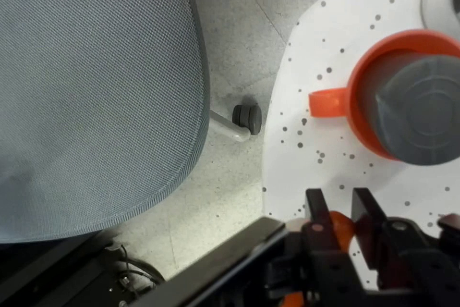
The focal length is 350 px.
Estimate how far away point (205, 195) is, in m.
0.81
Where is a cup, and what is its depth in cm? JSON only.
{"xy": [412, 102], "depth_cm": 12.9}
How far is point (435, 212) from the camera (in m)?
0.20
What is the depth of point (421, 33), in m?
0.14
